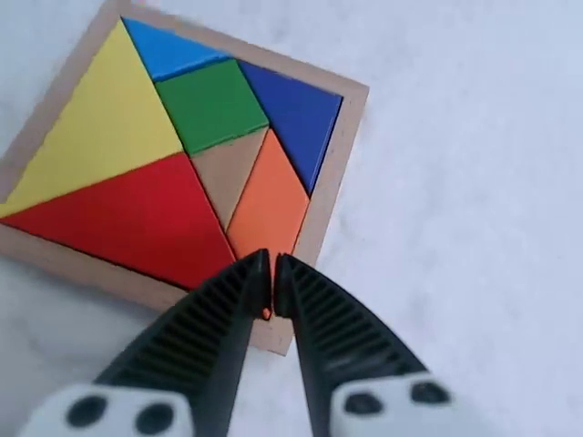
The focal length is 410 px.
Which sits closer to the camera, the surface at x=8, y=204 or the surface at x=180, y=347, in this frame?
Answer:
surface at x=180, y=347
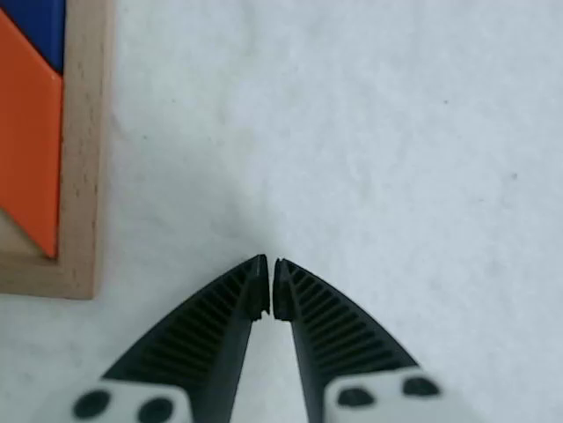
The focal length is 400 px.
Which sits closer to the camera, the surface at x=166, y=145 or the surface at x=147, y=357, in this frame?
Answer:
surface at x=147, y=357
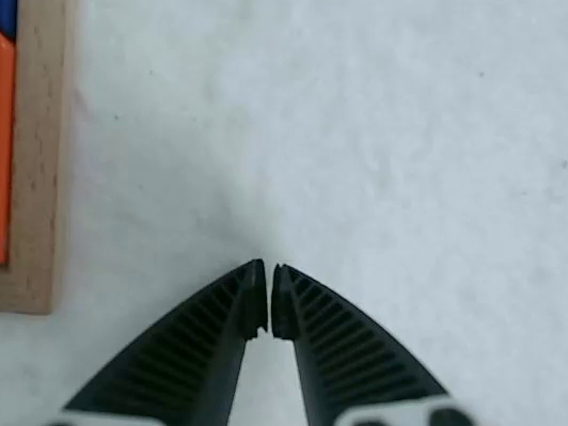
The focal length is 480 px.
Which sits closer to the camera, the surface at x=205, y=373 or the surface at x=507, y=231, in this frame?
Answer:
surface at x=205, y=373
